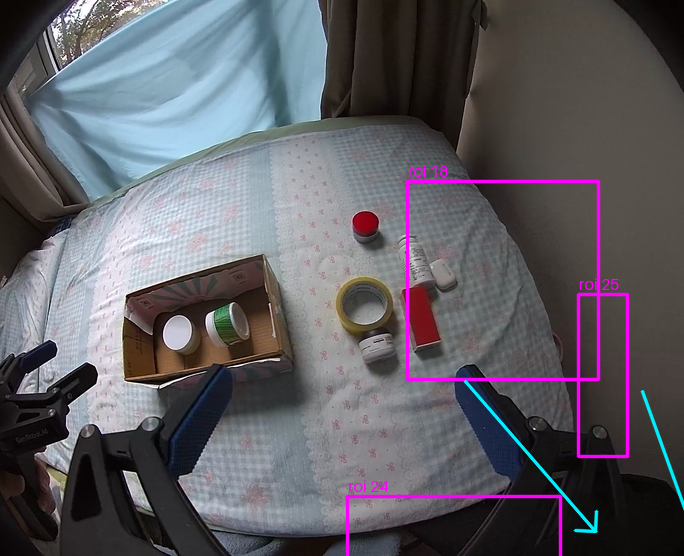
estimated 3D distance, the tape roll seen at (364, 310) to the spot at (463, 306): 0.189 metres
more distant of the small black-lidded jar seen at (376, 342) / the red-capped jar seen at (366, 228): The red-capped jar
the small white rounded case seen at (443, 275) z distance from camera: 0.472 metres
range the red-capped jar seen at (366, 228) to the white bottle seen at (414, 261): 0.116 metres
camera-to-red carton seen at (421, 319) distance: 0.425 metres
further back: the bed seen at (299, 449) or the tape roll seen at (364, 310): The tape roll
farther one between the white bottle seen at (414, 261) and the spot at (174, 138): The spot at (174, 138)
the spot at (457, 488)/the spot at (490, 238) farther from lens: The spot at (490, 238)
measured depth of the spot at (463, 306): 0.462 metres
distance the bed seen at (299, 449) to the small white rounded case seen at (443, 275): 0.405 metres
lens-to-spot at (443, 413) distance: 0.382 metres
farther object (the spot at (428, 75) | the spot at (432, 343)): The spot at (428, 75)
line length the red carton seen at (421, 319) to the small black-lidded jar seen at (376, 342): 0.088 metres
